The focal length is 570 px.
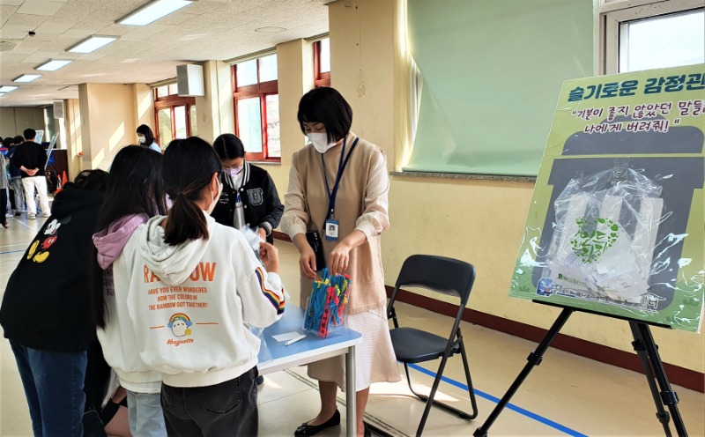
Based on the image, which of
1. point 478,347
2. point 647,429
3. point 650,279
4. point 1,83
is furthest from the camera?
point 1,83

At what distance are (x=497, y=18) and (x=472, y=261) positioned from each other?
1709mm

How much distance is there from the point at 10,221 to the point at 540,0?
9.95 m

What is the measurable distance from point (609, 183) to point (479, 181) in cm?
219

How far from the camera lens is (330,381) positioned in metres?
2.36

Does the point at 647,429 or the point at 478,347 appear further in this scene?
the point at 478,347

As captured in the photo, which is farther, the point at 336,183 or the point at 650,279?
the point at 336,183

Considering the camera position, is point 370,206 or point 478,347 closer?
point 370,206

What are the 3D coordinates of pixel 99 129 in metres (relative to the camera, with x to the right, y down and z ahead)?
(-5.34, -1.89, 12.04)

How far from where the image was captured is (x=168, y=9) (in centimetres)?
541

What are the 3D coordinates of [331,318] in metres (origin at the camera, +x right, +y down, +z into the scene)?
(-0.07, 0.35, 1.98)

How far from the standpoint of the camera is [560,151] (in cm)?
205

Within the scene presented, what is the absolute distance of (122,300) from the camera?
62.9 inches

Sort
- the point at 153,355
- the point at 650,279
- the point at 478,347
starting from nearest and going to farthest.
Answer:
the point at 153,355 < the point at 650,279 < the point at 478,347

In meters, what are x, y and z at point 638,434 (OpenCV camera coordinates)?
(1.29, 0.97, 2.57)

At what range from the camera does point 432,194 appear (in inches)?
177

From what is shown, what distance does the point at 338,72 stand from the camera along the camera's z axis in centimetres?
532

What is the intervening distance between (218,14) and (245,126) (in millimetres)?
3236

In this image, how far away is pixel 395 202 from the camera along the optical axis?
4859mm

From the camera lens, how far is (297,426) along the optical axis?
2658 millimetres

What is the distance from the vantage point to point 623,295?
70.3 inches

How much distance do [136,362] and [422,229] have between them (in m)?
3.20

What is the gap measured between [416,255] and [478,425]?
854 mm
